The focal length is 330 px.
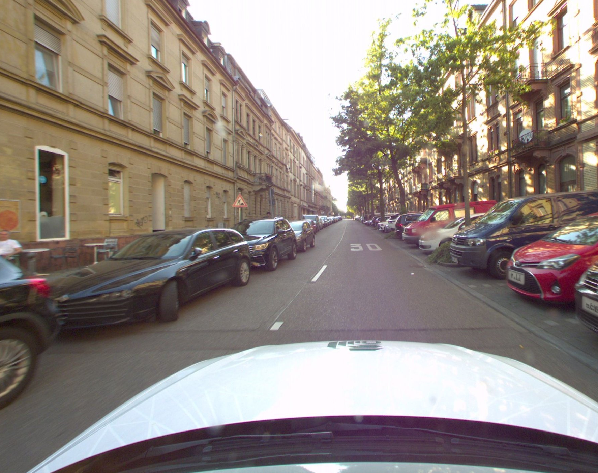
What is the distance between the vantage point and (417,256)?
464 inches

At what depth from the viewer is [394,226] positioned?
2421 cm

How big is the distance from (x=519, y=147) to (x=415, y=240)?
380 inches

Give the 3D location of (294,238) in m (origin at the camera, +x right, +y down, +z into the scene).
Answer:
(-0.08, 0.06, 13.01)

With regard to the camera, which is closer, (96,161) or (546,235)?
(546,235)

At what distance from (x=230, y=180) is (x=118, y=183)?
37.6 ft

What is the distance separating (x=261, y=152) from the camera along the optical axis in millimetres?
34546

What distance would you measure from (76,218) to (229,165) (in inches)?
579

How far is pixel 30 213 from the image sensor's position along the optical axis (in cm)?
1069

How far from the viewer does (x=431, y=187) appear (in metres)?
39.0

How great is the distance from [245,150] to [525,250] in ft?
89.2

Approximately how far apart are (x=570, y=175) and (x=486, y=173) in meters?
8.52

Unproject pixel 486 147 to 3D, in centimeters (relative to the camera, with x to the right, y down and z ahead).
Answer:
(1442, -670, 2283)

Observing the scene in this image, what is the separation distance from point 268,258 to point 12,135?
301 inches

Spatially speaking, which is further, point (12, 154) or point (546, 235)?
point (12, 154)

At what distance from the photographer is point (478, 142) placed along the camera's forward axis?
2426 centimetres

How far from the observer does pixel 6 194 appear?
32.9 ft

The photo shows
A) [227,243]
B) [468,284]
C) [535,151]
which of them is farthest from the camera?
[535,151]

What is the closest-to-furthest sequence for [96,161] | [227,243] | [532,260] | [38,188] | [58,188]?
[532,260] → [227,243] → [38,188] → [58,188] → [96,161]

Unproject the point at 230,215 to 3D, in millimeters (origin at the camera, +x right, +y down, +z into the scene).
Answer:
(-5024, -1637, 26285)

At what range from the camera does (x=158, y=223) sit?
17.9m

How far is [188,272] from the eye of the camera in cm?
605

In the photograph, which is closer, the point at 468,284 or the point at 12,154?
the point at 468,284
